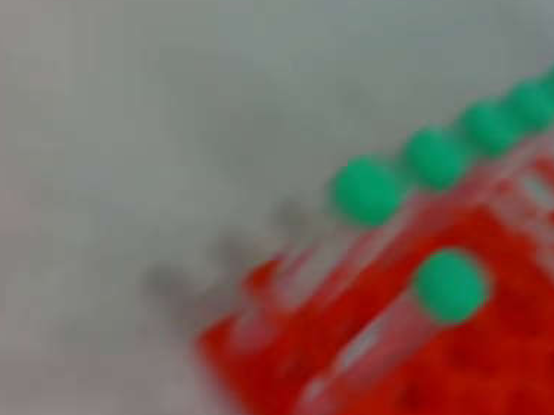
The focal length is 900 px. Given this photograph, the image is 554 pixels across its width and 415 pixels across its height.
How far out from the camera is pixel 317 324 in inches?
12.29

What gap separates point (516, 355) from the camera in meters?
0.342

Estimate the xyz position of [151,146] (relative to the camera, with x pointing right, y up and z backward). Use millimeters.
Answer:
(-54, 26, -391)

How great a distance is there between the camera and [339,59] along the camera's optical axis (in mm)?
487

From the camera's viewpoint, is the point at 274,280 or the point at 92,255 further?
the point at 92,255

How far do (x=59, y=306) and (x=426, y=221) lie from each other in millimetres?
140

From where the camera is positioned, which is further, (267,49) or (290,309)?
(267,49)

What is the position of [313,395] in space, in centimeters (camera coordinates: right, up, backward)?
(1.2, -6.5, -30.7)

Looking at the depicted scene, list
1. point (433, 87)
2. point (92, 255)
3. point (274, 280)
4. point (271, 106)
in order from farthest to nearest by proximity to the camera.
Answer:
point (433, 87), point (271, 106), point (92, 255), point (274, 280)

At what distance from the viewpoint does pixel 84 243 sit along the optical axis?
34.9 cm

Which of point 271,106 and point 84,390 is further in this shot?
point 271,106

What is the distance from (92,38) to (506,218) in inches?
7.94

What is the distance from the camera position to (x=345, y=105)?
46.8 centimetres

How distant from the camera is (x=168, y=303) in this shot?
35.0 cm

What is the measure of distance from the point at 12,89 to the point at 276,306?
15.3 cm

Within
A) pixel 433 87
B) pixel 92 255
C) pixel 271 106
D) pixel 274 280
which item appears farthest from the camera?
pixel 433 87

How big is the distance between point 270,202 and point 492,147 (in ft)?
0.414

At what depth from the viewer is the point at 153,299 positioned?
0.348 m

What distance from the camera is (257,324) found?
319mm

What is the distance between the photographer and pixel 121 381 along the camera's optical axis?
32.3 cm

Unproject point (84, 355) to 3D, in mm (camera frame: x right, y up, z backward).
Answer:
(-68, -53, -322)

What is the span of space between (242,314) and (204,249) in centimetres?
5.2

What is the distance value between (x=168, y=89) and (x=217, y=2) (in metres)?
0.075
